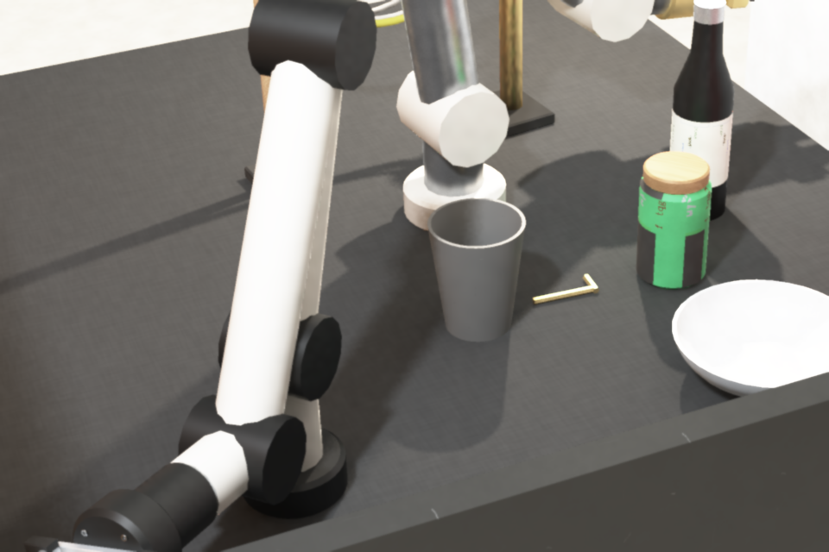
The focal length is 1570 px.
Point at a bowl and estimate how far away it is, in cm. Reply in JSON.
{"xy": [754, 335], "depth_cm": 144.0}
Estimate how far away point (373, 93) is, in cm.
190.4
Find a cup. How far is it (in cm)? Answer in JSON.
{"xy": [477, 270], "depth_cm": 140.3}
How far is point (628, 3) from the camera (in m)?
1.637
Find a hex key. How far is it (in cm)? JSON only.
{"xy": [568, 293], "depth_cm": 151.0}
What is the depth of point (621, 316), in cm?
148.4
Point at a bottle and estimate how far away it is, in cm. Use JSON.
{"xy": [705, 100], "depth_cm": 154.8}
